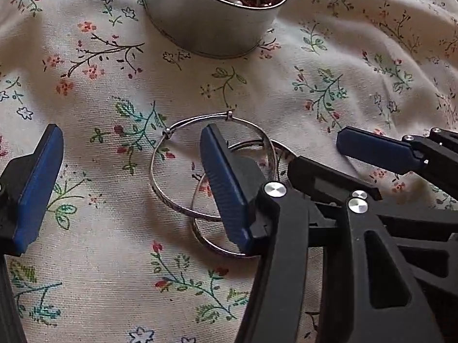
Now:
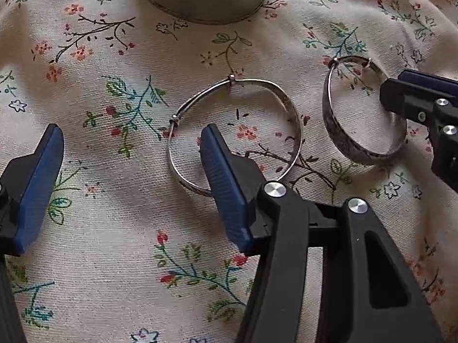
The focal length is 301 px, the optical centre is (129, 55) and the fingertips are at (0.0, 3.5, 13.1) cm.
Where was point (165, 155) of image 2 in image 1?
[165, 174]
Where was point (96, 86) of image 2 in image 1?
[106, 105]
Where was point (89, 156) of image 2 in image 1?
[94, 169]
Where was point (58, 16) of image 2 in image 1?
[71, 31]
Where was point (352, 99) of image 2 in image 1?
[327, 141]
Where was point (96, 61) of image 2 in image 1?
[106, 82]
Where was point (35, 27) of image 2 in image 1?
[49, 39]
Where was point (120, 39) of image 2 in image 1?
[130, 62]
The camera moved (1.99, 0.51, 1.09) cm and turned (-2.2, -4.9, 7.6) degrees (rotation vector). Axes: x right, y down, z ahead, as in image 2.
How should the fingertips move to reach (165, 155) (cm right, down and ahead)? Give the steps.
Same point in image 1: (165, 174)
Lens distortion: small
Without the rotation = (165, 174) rotated by (2.2, 4.9, -7.6) degrees = (205, 155)
Shift in x = 205 − 165 = 40 px
Pixels from centre = 205 − 129 = 76 px
Depth = (focal length × move right − pixels from centre × move ahead) / shift = (301 × 1.99 − 76 × 1.09) / 40 = (598.99 − 82.84) / 40 = 516.15 / 40 = 12.9 cm
Right of the camera ≈ 1.6 cm
Down from the camera ≈ 4.5 cm
From the fingertips = (right, down, depth) − fingertips = (1.6, 4.5, 12.9) − (0.0, 3.5, 13.1) = (1.6, 1.0, -0.2) cm
Between the fingers? yes
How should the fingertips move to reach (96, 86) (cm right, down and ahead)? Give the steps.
Same point in image 1: (106, 105)
Lens distortion: small
Without the rotation = (106, 105) rotated by (2.2, 4.9, -7.6) degrees = (138, 94)
Shift in x = 138 − 96 = 42 px
Pixels from centre = 138 − 129 = 9 px
Depth = (focal length × move right − pixels from centre × move ahead) / shift = (301 × 1.99 − 9 × 1.09) / 42 = (598.99 − 9.81) / 42 = 589.18 / 42 = 14.0 cm
Right of the camera = (x − centre x) × depth / focal length = (96 − 129) × 14.0 / 301 = -1.5 cm
Down from the camera = (y − centre y) × depth / focal length = (86 − 55) × 14.0 / 301 = 1.4 cm
From the fingertips = (right, down, depth) − fingertips = (-1.5, 1.4, 14.0) − (0.0, 3.5, 13.1) = (-1.5, -2.1, 0.9) cm
Between the fingers? maybe
